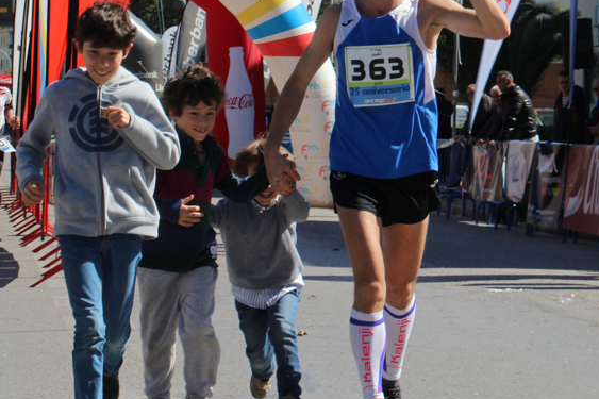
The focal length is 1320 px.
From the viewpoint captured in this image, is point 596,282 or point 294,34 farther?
point 294,34

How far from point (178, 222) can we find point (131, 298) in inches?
13.6

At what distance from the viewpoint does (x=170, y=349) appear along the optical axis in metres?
5.17

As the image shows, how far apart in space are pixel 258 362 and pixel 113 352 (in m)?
0.66

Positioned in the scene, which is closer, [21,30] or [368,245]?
[368,245]

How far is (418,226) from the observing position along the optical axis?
16.9 feet

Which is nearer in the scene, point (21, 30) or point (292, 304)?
point (292, 304)

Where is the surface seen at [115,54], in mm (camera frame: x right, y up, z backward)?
(-695, 547, -4962)

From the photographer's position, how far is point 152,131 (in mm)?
4838

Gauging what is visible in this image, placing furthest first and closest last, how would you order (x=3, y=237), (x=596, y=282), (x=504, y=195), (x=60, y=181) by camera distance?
(x=504, y=195) > (x=3, y=237) > (x=596, y=282) > (x=60, y=181)

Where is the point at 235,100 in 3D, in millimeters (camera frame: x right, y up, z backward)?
(-954, 1479, -19746)

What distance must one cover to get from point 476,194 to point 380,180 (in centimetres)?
1268

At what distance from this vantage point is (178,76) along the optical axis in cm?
542

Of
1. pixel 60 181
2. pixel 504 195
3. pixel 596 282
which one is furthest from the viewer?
pixel 504 195

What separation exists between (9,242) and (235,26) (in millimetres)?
6955

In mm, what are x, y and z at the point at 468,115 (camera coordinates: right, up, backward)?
(2460, 1227, -19466)

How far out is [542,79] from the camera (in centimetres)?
4312

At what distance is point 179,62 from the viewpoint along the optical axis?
2921 centimetres

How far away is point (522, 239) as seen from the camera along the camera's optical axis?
14.9m

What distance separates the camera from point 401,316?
17.3 feet

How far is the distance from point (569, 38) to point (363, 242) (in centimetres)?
1090

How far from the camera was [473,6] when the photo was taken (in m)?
5.04

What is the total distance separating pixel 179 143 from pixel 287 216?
2.01 feet
